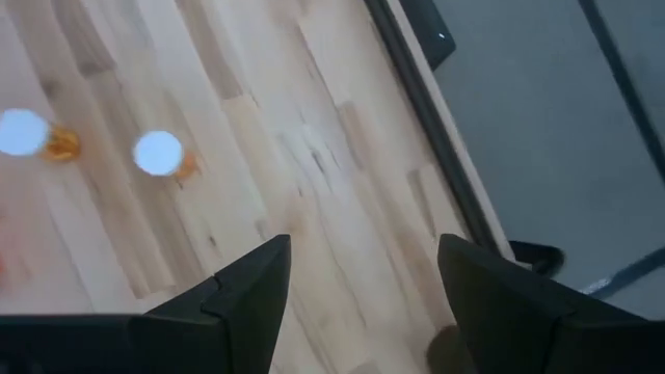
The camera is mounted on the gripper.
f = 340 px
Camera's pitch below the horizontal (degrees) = 80
